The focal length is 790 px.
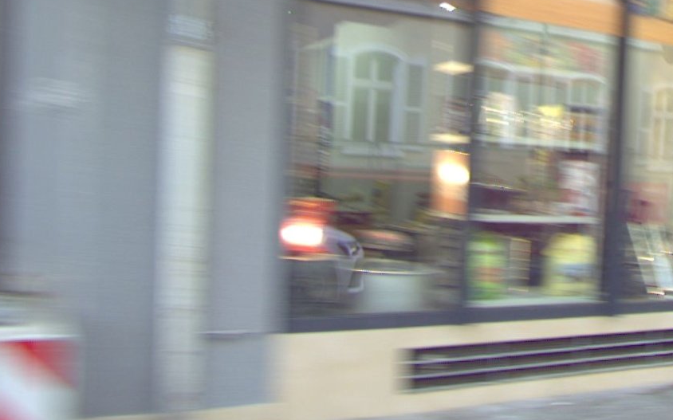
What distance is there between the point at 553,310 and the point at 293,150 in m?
1.95

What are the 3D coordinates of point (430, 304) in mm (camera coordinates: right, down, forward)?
(638, 610, 5250)

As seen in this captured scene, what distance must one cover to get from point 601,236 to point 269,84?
2443mm

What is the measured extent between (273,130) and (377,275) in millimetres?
1052

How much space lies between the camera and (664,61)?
241 inches

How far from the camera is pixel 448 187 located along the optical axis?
15.7 ft

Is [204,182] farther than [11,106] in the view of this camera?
Yes

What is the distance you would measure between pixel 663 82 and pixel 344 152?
784 cm

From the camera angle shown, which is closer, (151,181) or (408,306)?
(151,181)

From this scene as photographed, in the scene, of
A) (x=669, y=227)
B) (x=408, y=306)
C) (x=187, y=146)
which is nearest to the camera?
(x=187, y=146)

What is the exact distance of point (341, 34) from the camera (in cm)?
1387

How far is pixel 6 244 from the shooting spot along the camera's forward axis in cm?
382

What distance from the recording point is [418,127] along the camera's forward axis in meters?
11.8

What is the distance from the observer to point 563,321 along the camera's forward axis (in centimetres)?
498

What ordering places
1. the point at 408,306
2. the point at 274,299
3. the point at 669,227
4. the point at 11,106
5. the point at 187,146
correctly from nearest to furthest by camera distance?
the point at 11,106, the point at 187,146, the point at 274,299, the point at 408,306, the point at 669,227

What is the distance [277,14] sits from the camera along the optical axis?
4.15 meters

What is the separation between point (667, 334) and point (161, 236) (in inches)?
154

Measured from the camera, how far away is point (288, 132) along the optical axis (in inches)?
192

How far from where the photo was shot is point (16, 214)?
3.83m

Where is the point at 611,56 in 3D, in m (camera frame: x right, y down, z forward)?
(1.85, -1.00, 5.06)

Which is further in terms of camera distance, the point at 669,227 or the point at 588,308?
the point at 669,227

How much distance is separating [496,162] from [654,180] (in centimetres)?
665

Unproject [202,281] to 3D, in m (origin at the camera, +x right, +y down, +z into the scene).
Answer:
(-0.65, 0.34, 4.11)
